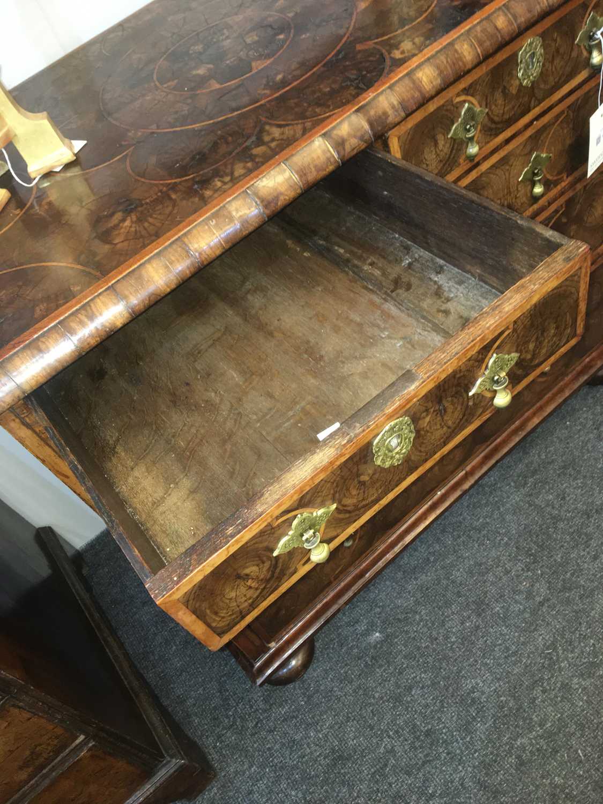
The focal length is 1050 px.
Q: Please report how much more distance separates the camera from the bun foot at column 293, row 665 than from the drawer front at column 376, row 481. Give it in centimetres. Use a full sentence.
A: The depth gap between the drawer front at column 376, row 481 and the farther bun foot at column 293, row 665 is 16.3 cm.
Q: Please report how much more distance separates the camera from the open drawer at column 304, row 365 than from the brass butterfly backplate at column 308, row 534. Give it in centimetres. Use a full sentence.
A: The depth gap between the brass butterfly backplate at column 308, row 534 and the farther open drawer at column 304, row 365 is 18.2 cm.
Q: Please report how much more distance separates the camera from the spot at pixel column 353, row 244 than from the spot at pixel column 177, row 177. Give it in centimetres. Use a full sentence.
A: The depth gap between the spot at pixel column 177, row 177 and the farther spot at pixel column 353, row 244 is 15.6 cm.
